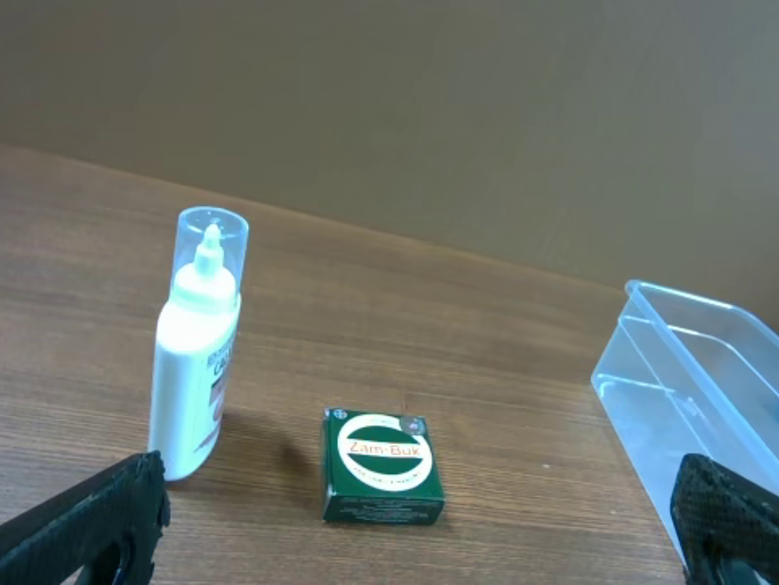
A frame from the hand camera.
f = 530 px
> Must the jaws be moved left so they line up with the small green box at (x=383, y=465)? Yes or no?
Yes.
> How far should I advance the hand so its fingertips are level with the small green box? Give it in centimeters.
The small green box: 14.8 centimetres.
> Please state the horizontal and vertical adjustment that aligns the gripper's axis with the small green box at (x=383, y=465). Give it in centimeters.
You'd move 2.2 centimetres to the left and 14.0 centimetres down.
